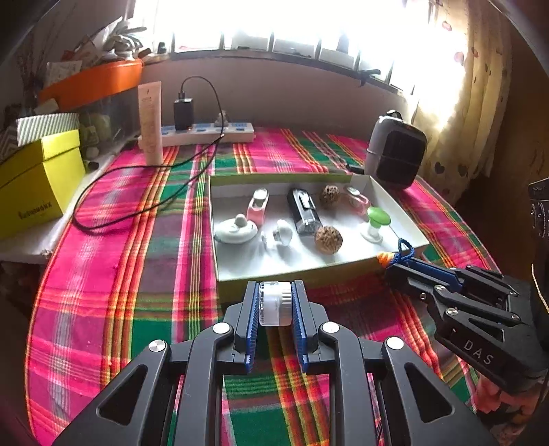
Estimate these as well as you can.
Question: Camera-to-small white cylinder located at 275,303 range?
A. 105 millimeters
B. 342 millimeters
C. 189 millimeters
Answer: A.

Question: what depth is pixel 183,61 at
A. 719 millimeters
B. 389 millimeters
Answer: B.

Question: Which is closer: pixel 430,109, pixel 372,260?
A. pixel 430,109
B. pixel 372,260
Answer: B.

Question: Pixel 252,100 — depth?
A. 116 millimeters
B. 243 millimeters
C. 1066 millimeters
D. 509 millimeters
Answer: D.

